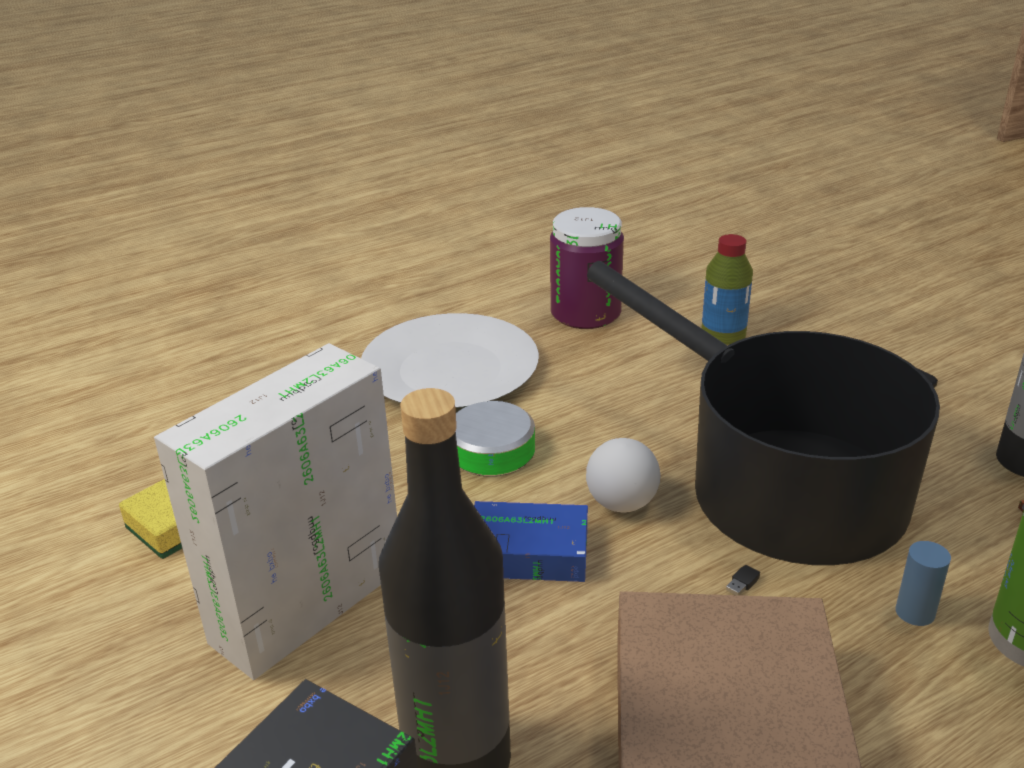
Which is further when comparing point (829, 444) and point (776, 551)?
point (829, 444)

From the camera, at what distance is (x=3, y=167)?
5.651 ft

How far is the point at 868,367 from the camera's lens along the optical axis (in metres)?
0.99

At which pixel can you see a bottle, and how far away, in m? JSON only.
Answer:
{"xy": [445, 603], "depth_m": 0.619}

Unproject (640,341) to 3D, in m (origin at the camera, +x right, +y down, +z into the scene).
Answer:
(0.147, -0.049, 1.217)

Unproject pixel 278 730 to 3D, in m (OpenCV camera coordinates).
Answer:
(-0.112, 0.166, 0.511)

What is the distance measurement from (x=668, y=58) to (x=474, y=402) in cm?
128.1

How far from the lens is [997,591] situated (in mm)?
873

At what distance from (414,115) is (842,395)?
1.10m

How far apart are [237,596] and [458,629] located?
214mm

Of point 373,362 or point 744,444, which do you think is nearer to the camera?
point 744,444

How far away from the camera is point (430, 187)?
1.61 m

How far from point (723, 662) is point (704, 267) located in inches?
28.31

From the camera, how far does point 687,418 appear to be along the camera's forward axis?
108.8 centimetres

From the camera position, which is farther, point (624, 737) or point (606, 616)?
point (606, 616)

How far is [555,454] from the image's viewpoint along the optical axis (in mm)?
1043

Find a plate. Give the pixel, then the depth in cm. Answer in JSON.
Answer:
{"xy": [453, 357], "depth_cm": 119.1}

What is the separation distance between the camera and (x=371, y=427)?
81.7cm

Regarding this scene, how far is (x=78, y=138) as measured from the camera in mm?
1827
